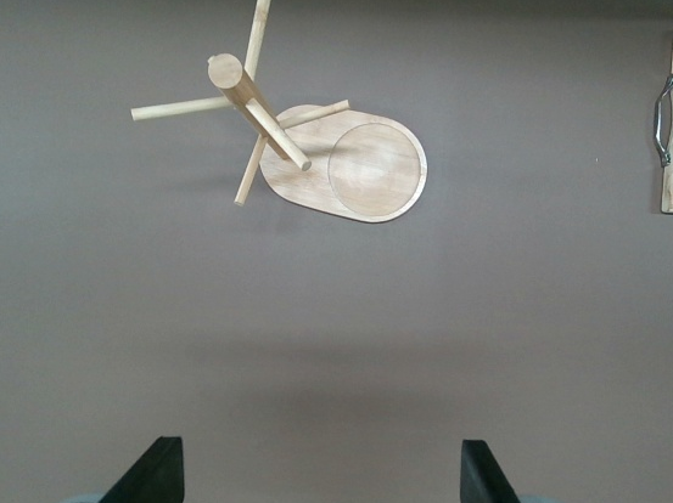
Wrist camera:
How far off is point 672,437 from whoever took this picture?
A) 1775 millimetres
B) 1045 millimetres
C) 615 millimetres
C
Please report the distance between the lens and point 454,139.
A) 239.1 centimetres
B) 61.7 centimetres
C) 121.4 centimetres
B
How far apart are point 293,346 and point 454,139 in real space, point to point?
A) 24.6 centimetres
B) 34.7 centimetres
B
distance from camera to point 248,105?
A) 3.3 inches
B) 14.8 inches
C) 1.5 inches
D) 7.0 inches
B
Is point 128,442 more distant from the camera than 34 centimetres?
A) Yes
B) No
A
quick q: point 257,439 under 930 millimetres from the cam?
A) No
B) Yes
B
